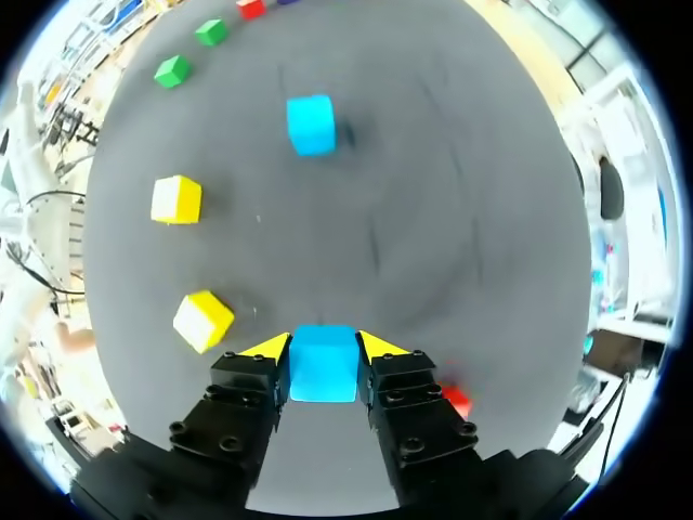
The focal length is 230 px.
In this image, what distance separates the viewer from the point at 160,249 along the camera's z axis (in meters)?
0.167

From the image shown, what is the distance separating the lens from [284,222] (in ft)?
0.526

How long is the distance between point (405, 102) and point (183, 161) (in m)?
0.207

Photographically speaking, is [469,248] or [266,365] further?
[469,248]

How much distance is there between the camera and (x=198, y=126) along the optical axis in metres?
0.170

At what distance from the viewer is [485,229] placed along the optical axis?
0.496 ft

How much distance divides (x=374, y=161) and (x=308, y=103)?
65 mm

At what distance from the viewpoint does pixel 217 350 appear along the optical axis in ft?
0.526

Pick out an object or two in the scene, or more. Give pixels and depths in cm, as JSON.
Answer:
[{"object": "blue cube", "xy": [324, 363], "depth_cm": 8.4}]

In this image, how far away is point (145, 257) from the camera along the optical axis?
6.63 inches

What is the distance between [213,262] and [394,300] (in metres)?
0.139

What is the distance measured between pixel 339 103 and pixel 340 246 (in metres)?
0.120

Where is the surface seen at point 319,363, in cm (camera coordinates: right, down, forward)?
(-0.5, 4.5, 8.4)

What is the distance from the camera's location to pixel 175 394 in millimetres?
162

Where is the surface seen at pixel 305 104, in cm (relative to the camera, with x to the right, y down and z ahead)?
(-1.8, -10.1, 13.3)

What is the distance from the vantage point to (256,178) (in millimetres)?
163

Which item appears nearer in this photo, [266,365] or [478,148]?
[266,365]
